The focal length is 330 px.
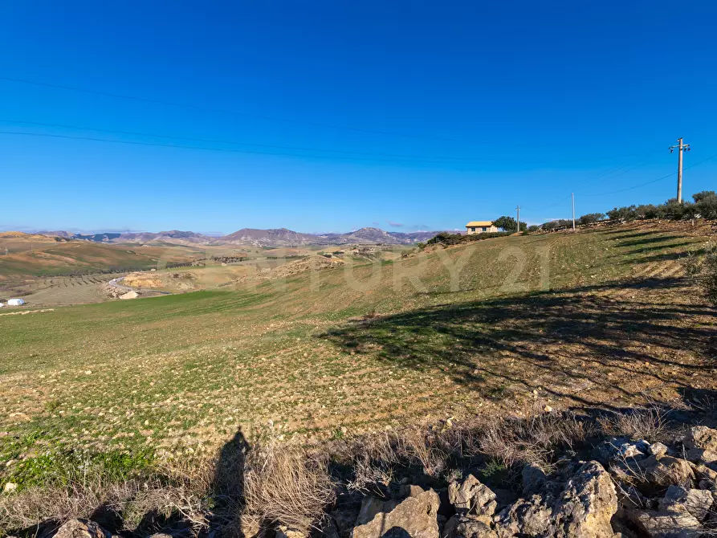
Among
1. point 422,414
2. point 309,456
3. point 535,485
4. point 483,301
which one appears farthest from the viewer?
point 483,301

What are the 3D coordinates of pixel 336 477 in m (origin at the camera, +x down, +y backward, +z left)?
(3.64, -5.74, 0.39)

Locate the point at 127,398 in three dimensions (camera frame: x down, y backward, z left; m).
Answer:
(4.53, -11.46, 8.08)

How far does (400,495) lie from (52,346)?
106 ft

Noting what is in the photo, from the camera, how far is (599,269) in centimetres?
2314

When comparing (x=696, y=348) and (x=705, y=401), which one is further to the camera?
(x=696, y=348)

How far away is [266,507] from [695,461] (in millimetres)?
5457

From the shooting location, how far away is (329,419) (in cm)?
884

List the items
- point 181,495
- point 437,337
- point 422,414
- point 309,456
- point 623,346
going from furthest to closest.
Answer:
point 437,337 > point 623,346 > point 422,414 > point 309,456 > point 181,495

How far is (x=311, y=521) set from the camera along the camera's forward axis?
4.41 metres

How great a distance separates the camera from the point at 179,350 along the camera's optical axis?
19422mm

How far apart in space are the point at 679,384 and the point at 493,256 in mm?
30770

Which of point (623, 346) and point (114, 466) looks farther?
point (623, 346)

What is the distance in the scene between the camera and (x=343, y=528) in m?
4.25

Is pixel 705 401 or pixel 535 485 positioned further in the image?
pixel 705 401

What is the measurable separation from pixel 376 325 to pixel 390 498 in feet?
49.9

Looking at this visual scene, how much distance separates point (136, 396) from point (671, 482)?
14.1 meters

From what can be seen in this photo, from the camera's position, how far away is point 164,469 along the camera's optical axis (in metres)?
7.27

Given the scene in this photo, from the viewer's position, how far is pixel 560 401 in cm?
841

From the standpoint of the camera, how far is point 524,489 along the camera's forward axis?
14.0ft

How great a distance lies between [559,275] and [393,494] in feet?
79.0

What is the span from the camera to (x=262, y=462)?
21.9ft

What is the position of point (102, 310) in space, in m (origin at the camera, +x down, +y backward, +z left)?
(6.56, -52.03, 40.62)
